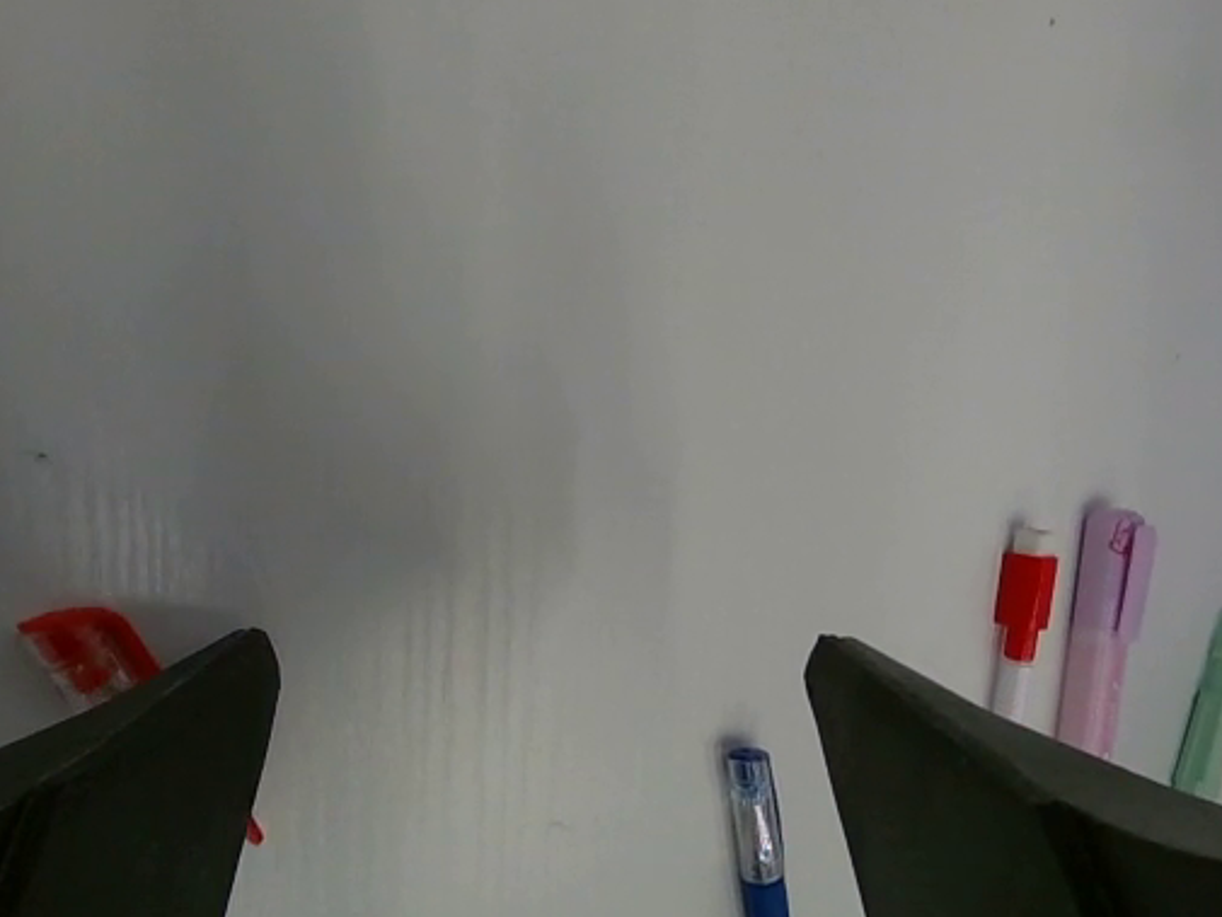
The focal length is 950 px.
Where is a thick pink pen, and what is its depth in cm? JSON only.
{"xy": [1119, 540], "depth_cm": 31.8}
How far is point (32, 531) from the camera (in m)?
0.132
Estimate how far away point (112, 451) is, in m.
0.137
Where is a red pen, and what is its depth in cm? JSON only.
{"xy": [1027, 584], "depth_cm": 29.0}
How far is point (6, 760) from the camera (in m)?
0.093
